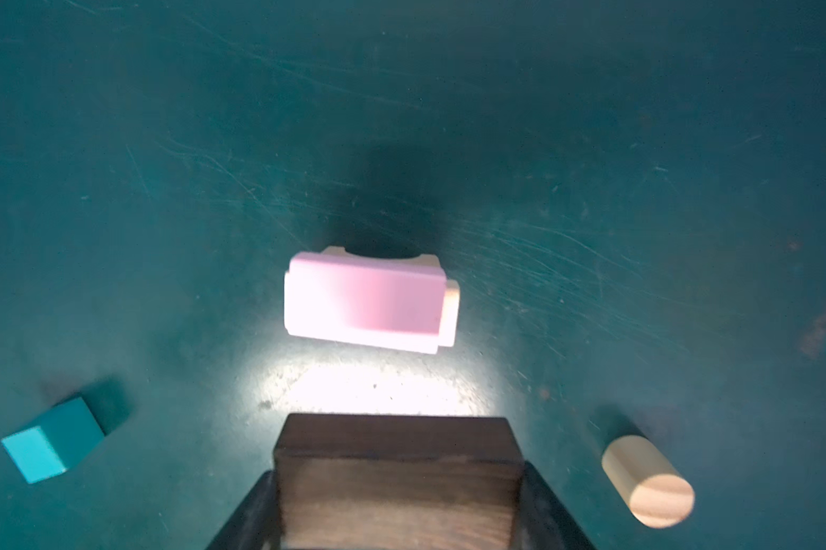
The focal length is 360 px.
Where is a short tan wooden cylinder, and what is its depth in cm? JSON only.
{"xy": [657, 493], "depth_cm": 17.9}
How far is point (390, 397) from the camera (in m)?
0.21
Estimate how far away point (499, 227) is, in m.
0.18
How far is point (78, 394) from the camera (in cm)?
23.2
